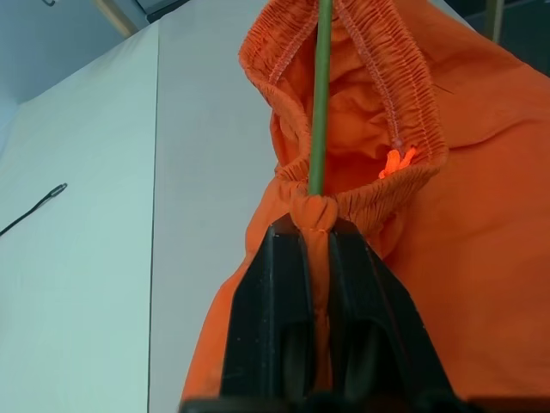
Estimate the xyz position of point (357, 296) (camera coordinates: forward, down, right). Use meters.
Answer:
(0.064, 0.017, 0.016)

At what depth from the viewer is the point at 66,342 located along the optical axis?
32.8 centimetres

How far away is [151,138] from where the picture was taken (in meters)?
0.45

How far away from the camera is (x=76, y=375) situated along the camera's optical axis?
30.4cm

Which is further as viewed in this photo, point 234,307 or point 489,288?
point 489,288

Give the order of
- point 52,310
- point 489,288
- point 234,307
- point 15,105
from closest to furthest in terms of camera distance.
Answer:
1. point 234,307
2. point 489,288
3. point 52,310
4. point 15,105

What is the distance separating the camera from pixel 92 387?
291 mm

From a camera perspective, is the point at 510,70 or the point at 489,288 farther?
the point at 510,70

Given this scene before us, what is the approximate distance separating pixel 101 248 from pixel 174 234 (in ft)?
0.33

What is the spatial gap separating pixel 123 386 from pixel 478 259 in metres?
0.29

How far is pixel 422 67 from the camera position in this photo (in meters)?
0.12

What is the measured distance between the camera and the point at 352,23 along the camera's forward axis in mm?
121

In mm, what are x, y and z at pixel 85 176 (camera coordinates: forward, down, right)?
(465, -43, -263)

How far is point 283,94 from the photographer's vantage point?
123 millimetres

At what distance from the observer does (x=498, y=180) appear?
8.51 inches

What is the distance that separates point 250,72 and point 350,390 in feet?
0.36

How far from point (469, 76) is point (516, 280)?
0.17 m

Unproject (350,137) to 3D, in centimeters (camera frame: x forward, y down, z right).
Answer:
(14.0, -2.9, 3.1)

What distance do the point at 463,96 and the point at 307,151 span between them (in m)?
0.22

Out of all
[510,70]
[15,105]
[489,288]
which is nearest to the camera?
[489,288]

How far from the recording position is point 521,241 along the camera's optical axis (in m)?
0.20

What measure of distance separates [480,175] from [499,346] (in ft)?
0.35

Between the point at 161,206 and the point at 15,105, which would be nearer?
the point at 161,206
